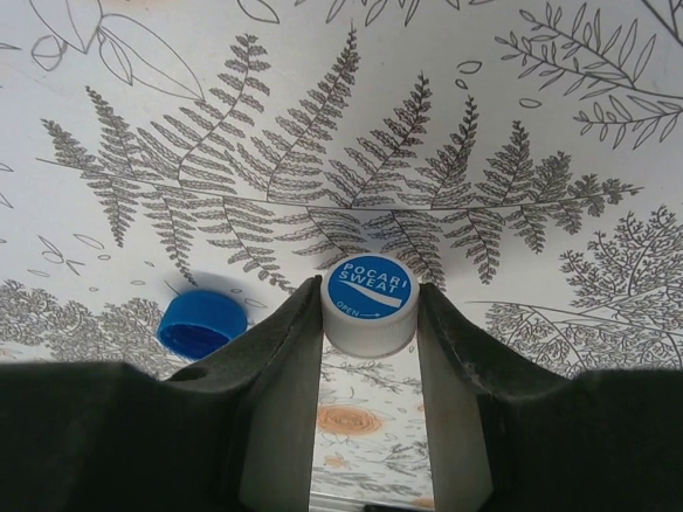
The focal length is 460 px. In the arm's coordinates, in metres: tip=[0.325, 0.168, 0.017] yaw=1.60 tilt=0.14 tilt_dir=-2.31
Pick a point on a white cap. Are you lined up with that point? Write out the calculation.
White cap: pixel (370, 290)
Going straight down, the gripper lands at: (371, 288)
Offset right in the image ≈ 0.001 m
Offset up in the image ≈ 0.016 m
Image right, in the arm's axes = (cos(yaw), sin(yaw)) = (cos(1.60), sin(1.60)) = (-0.029, 1.000)
Image up, in the arm's axes = (-sin(yaw), cos(yaw)) = (-1.000, -0.029)
Move = offset right × image right + offset up × image up = 0.001 × (-0.029, 1.000) + 0.016 × (-1.000, -0.029) = (-0.016, 0.001) m
Target = tip + move = (0.325, 0.168) + (-0.016, 0.001) = (0.309, 0.169) m
Distance to move = √((-0.016)² + 0.001²) = 0.016 m
Lined up (within 0.02 m)? 0.016 < 0.02, so yes
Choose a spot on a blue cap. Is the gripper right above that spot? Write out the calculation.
Blue cap: pixel (201, 319)
Going straight down, the gripper lands at: (371, 288)
Offset right in the image ≈ -0.060 m
Offset up in the image ≈ -0.017 m
Image right, in the arm's axes = (cos(yaw), sin(yaw)) = (cos(1.60), sin(1.60)) = (-0.029, 1.000)
Image up, in the arm's axes = (-sin(yaw), cos(yaw)) = (-1.000, -0.029)
Move = offset right × image right + offset up × image up = -0.060 × (-0.029, 1.000) + (-0.017) × (-1.000, -0.029) = (0.019, -0.060) m
Target = tip + move = (0.325, 0.168) + (0.019, -0.060) = (0.344, 0.108) m
Distance to move = √(0.019² + (-0.060)²) = 0.063 m
Lined up (within 0.02 m)? 0.063 ≥ 0.02, so no
